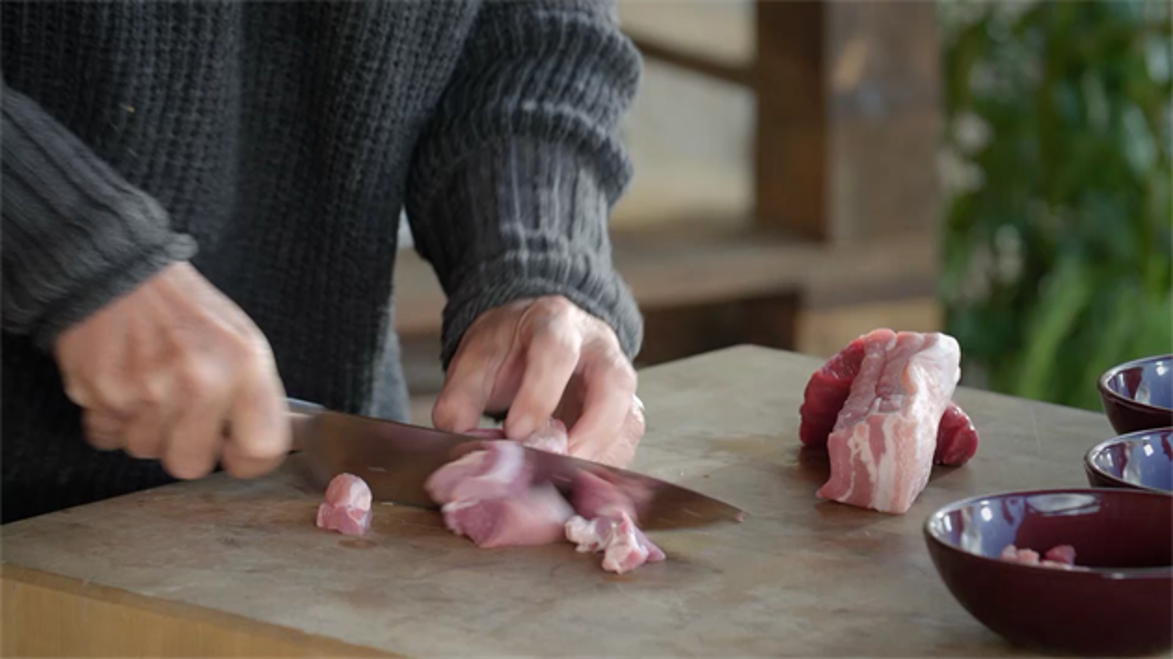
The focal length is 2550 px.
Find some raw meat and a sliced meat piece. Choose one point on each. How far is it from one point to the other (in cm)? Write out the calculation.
Raw meat: pixel (537, 509), depth ≈ 114.2 cm
Sliced meat piece: pixel (892, 419), depth ≈ 118.1 cm
Offset in the image plane ≈ 16.8 cm
Depth offset = 118.1 − 114.2 = 3.9 cm
Distance = √(offset in the image plane² + depth offset²) = √(16.8² + 3.9²) = 17.2 cm
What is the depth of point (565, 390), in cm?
127.8
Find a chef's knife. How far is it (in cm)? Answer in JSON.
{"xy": [431, 451], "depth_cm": 118.7}
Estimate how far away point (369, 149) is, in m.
1.361
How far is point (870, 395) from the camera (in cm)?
122.2
